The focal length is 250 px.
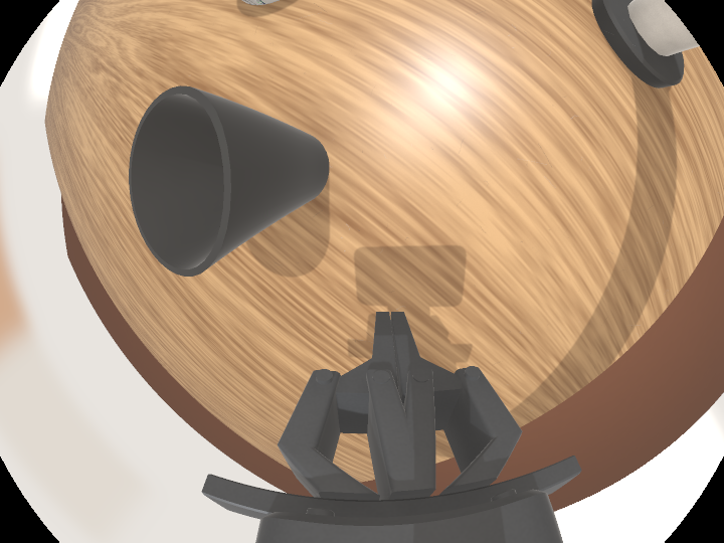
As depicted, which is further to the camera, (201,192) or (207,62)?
(207,62)

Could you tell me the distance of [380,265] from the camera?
0.559ft

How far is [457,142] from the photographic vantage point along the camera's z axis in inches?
5.00

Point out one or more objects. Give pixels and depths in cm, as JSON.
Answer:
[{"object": "cup", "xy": [194, 180], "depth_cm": 11.0}]

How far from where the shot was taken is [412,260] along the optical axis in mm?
163

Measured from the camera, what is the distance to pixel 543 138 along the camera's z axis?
0.109 meters

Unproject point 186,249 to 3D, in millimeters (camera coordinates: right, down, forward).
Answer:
(-79, -10, 95)

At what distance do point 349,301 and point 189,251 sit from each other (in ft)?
0.392

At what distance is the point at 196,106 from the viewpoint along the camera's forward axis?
2.81 inches

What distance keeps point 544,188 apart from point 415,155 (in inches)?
3.29

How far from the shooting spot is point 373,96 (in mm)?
128

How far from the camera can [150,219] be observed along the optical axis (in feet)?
0.287

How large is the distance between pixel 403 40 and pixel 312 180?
4.25 inches

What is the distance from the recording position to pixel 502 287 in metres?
0.152

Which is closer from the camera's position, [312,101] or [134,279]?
[312,101]

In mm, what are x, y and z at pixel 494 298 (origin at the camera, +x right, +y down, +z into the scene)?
(91, 18, 157)

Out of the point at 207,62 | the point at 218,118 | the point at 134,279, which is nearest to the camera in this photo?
the point at 218,118

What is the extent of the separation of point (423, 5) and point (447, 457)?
43.4 cm
